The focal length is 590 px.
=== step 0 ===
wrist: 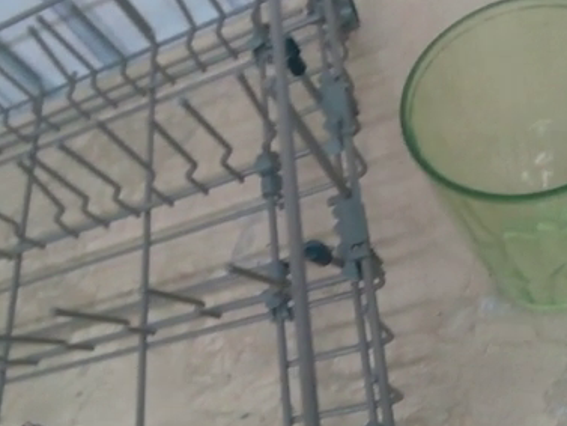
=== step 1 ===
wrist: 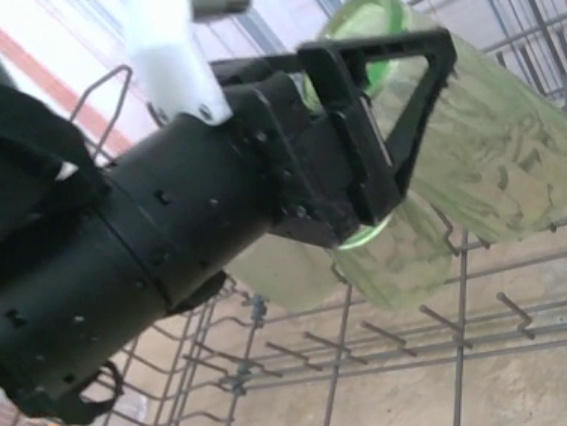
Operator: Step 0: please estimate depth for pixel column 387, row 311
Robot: about 32.6 centimetres
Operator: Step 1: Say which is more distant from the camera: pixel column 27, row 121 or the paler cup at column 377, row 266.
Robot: the paler cup at column 377, row 266
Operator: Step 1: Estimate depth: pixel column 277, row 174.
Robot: about 21.2 centimetres
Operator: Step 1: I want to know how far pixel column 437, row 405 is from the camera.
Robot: about 42.7 centimetres
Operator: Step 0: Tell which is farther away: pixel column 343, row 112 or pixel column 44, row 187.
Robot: pixel column 44, row 187
